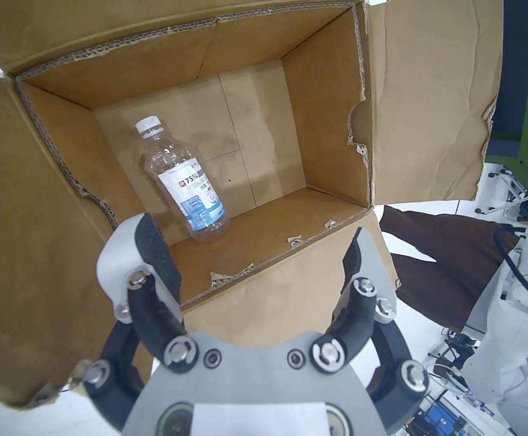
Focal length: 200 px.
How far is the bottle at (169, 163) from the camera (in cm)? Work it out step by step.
Real size: about 18.4 cm
Edge pixels: (140, 120), (219, 236)
Size in the image = sqrt((219 - 140)^2 + (236 - 120)^2) = 140 px
Distance = focal length * real size / size in the image = 200 * 18.4 / 140 = 26.3 cm
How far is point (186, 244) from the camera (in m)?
0.317
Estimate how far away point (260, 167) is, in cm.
35.5
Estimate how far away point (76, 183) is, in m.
0.149
